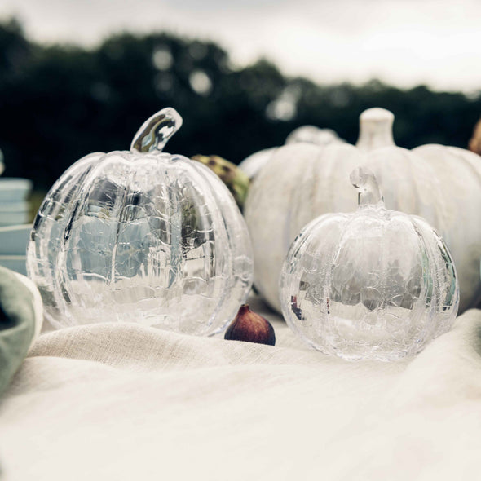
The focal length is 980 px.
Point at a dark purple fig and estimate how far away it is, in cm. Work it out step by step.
Position in the image: (250, 328)
Endpoints: (231, 323), (275, 335)
Apparent size = √((275 − 231)² + (335 − 323)²) = 46 px
Physical size ≈ 3.5 cm
Depth = focal length × physical size ÷ apparent size = 980 × 3.5 ÷ 46 = 74.6 cm
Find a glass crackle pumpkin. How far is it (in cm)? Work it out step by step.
Position in the image: (141, 240)
Endpoints: (33, 227), (250, 252)
Apparent size = √((250 − 33)² + (252 − 227)²) = 218 px
Physical size ≈ 17.4 cm
Depth = focal length × physical size ÷ apparent size = 980 × 17.4 ÷ 218 = 78.2 cm
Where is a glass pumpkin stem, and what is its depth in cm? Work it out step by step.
Position in the image: (156, 130)
Endpoints: (131, 150), (177, 112)
Apparent size = √((177 − 131)² + (150 − 112)²) = 60 px
Physical size ≈ 4.9 cm
Depth = focal length × physical size ÷ apparent size = 980 × 4.9 ÷ 60 = 80.0 cm
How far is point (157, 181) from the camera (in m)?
0.799
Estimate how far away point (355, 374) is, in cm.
70.4
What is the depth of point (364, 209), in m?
0.775
